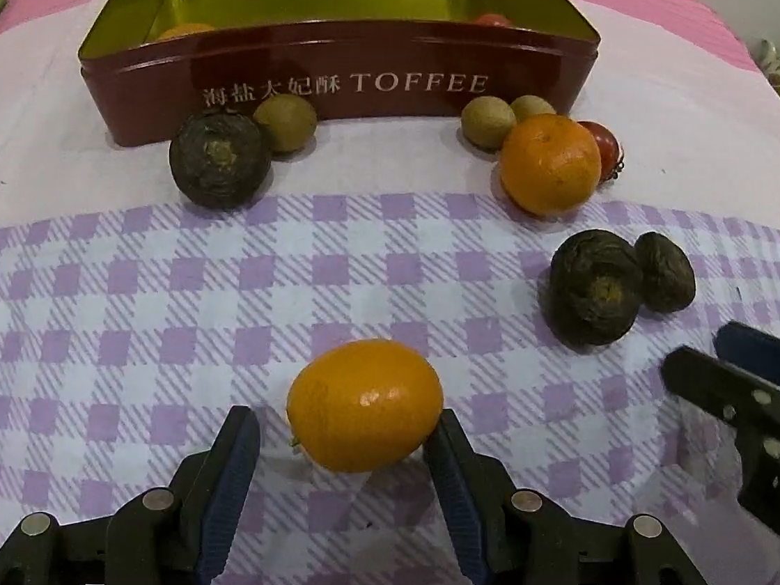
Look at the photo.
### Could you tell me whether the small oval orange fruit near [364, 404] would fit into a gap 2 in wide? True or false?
True.

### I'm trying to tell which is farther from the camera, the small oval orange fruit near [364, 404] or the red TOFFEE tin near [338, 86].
The red TOFFEE tin.

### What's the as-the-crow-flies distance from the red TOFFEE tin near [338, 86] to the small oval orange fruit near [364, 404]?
5.1 in.

